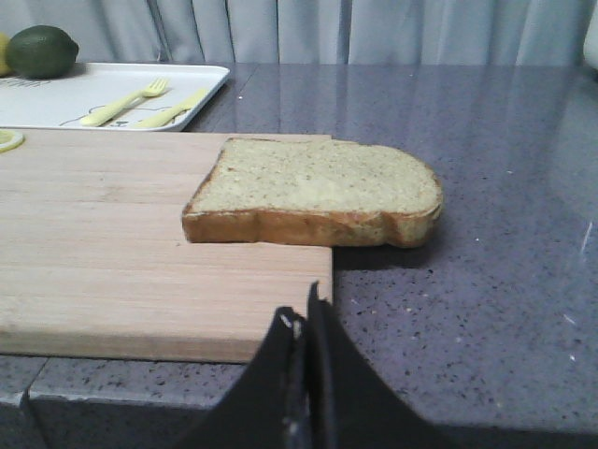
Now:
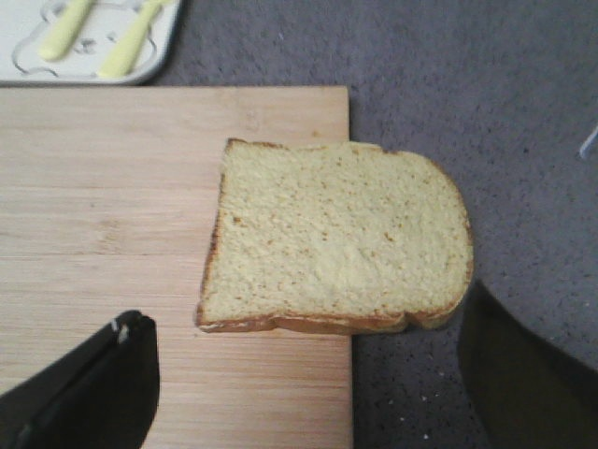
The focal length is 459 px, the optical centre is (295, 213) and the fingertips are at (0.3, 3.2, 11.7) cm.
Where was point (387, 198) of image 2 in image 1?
[363, 164]
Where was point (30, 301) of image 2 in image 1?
[24, 223]
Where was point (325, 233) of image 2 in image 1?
[309, 176]
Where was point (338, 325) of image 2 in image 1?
[318, 219]
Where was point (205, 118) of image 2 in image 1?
[210, 145]
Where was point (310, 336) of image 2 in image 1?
[292, 246]
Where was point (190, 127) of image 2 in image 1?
[197, 148]
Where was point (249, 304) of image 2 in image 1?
[236, 204]
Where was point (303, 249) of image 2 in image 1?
[288, 182]
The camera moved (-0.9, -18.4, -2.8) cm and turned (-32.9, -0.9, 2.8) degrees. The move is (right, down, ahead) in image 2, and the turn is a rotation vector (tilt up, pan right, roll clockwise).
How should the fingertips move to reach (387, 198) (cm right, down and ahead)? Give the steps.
In image 1: (363, 164)
Lens distortion: small
Corrected for the turn = (363, 164) rotated by (32.9, 0.9, -2.8) degrees = (380, -164)
Disparity in y = -164 - 198 = -362 px
Pixels from centre = -164 - 213 = -377 px
Depth = (focal length * move down - pixels from centre * move ahead) / disparity = (459 * (-18.4) - (-377) * (-2.8)) / (-362) = (-8445.6 - 1055.6) / (-362) = -9501.2 / (-362) = 26.2 cm
Right of the camera = (x - centre x) * depth / focal length = (387 - 295) * 26.2 / 459 = 5.3 cm
Down from the camera = (y - centre y) * depth / focal length = (198 - 213) * 26.2 / 459 = -0.9 cm
From the fingertips = (right, down, depth) - fingertips = (5.3, -0.9, 26.2) - (0.3, 3.2, 11.7) = (5.0, -4.1, 14.5) cm
Would closing now pinch that exact spot? no
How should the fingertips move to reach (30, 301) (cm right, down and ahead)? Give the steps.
In image 1: (24, 223)
Lens distortion: small
Corrected for the turn = (24, 223) rotated by (32.9, 0.9, -2.8) degrees = (-16, -52)
Disparity in y = -52 - 301 = -353 px
Pixels from centre = -52 - 213 = -265 px
Depth = (focal length * move down - pixels from centre * move ahead) / disparity = (459 * (-18.4) - (-265) * (-2.8)) / (-353) = (-8445.6 - 742) / (-353) = -9187.6 / (-353) = 26.0 cm
Right of the camera = (x - centre x) * depth / focal length = (30 - 295) * 26.0 / 459 = -15.0 cm
Down from the camera = (y - centre y) * depth / focal length = (301 - 213) * 26.0 / 459 = 5.0 cm
From the fingertips = (right, down, depth) - fingertips = (-15.0, 5.0, 26.0) - (0.3, 3.2, 11.7) = (-15.3, 1.8, 14.3) cm
Would closing now pinch that exact spot? no
